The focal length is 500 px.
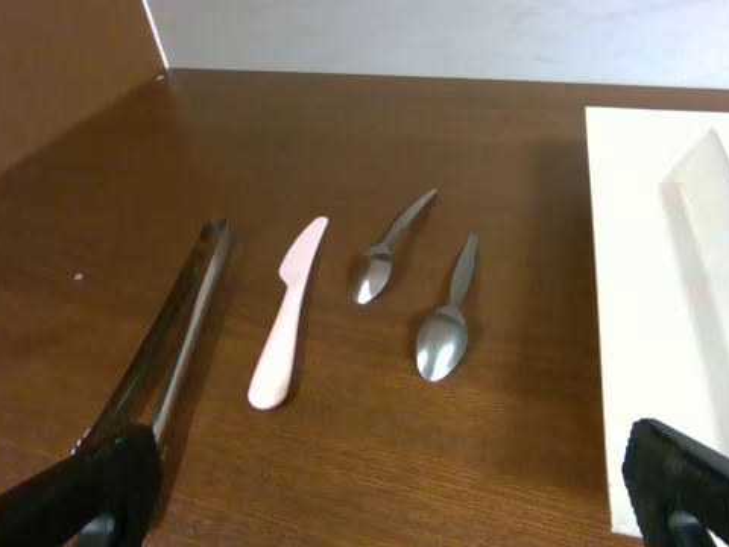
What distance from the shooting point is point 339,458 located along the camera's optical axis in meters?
0.243

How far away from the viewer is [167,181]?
0.468 m

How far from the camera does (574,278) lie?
12.33 inches

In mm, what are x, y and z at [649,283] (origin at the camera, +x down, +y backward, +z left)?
(6, -301, -181)

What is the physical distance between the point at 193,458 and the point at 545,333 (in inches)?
8.00

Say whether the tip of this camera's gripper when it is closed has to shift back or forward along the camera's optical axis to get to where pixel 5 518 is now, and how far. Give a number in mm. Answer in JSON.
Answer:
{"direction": "back", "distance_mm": 32}

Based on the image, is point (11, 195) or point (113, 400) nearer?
point (113, 400)

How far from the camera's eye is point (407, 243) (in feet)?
1.179

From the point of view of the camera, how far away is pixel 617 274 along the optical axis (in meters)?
0.245

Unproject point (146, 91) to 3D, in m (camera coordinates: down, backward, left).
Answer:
(-0.232, -0.646, 0.277)

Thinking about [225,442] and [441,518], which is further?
[225,442]

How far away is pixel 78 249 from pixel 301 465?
0.902ft

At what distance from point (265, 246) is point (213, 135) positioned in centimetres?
21.6

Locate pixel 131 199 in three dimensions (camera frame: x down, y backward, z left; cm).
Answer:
(-6.5, -44.9, 20.5)

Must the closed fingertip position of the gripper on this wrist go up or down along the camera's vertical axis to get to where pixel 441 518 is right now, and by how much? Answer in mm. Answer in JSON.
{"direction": "down", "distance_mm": 74}

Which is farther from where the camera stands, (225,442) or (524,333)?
(524,333)

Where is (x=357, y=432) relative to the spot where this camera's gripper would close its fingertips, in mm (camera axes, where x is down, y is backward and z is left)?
(47, -157, 8)

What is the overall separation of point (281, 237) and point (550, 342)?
0.210 metres

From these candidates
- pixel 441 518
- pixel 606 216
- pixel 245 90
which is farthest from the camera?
pixel 245 90

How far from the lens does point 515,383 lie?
0.857 feet

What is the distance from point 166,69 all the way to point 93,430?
1.923 feet

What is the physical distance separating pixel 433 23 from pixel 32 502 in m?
0.587

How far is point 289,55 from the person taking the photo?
0.636 m

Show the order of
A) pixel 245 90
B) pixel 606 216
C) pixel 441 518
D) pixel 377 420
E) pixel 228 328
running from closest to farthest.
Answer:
pixel 441 518 → pixel 377 420 → pixel 606 216 → pixel 228 328 → pixel 245 90

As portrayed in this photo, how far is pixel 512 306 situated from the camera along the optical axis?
30.3cm

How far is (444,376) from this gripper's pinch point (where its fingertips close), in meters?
0.179

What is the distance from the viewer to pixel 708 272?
296 millimetres
